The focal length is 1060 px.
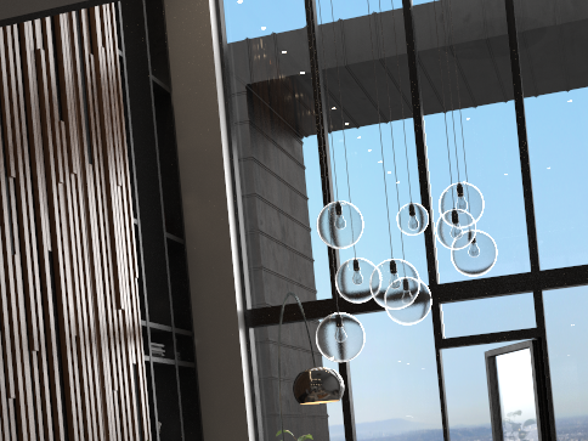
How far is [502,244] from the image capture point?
9071 millimetres

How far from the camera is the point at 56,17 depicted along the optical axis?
7.57 meters

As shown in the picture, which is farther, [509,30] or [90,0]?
[509,30]

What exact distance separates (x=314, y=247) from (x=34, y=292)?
345 cm

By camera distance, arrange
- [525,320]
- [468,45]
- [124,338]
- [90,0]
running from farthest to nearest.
[468,45] > [525,320] > [124,338] > [90,0]

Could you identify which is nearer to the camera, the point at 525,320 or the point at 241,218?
the point at 525,320

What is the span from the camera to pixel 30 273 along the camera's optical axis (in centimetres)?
656

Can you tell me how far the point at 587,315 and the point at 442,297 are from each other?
1.20 metres

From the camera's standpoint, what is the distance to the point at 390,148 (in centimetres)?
951

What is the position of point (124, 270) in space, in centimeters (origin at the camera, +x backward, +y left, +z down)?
(-789, 124, 37)

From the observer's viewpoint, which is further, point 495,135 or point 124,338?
point 495,135

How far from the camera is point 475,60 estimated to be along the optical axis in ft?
31.0

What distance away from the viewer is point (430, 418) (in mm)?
8958

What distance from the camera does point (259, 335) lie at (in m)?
9.54

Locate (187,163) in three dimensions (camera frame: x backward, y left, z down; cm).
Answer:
(-975, 94, -48)

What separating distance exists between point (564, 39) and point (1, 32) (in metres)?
4.71

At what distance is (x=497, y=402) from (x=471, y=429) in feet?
56.2

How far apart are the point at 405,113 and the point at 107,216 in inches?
119

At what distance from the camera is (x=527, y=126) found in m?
9.20

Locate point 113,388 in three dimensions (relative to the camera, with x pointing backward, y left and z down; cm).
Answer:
(-739, 126, 116)

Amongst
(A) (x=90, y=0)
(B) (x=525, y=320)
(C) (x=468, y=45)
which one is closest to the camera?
(A) (x=90, y=0)

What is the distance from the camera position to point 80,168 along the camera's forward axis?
7521 millimetres

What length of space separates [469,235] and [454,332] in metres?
4.19
